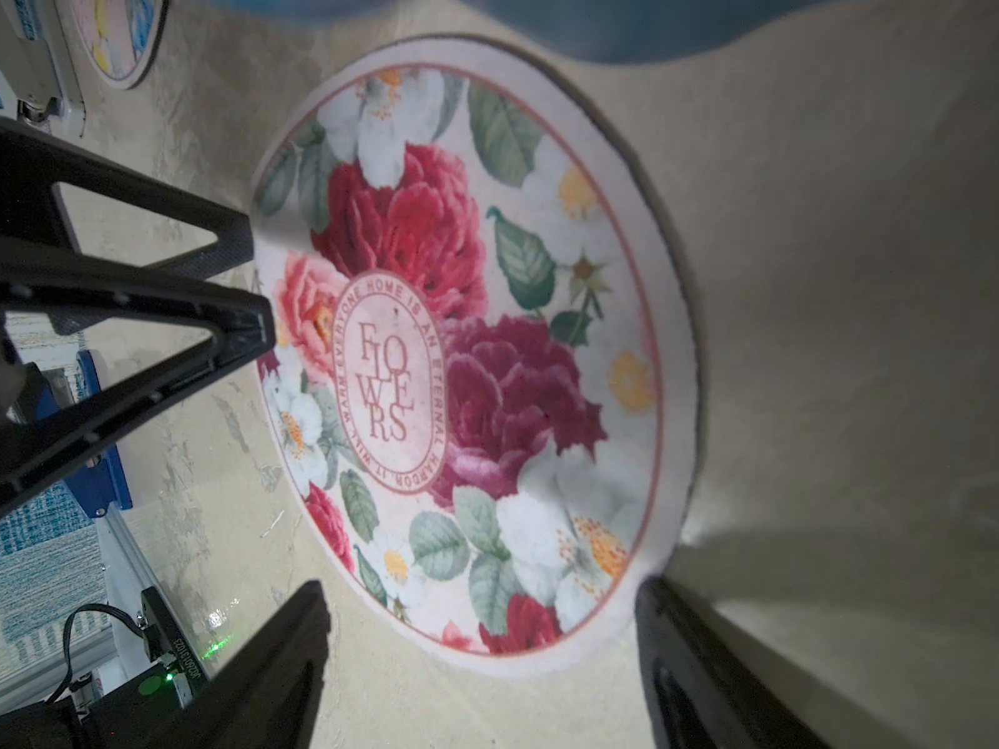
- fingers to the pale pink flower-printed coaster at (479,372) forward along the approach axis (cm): 4.3
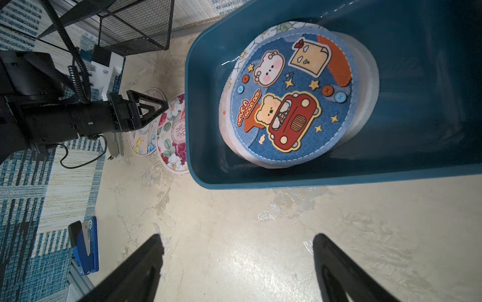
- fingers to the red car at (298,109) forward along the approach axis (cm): 16.7
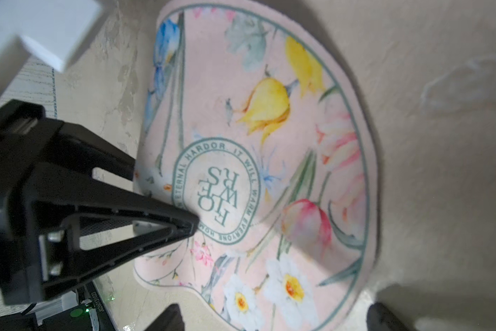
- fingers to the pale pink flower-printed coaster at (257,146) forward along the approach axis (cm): 5.0
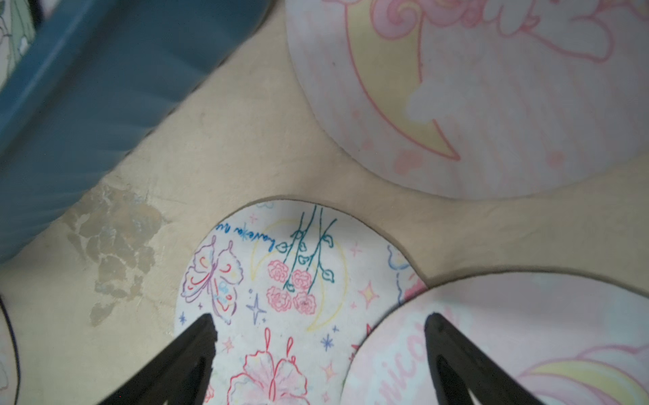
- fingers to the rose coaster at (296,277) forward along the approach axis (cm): 3.6
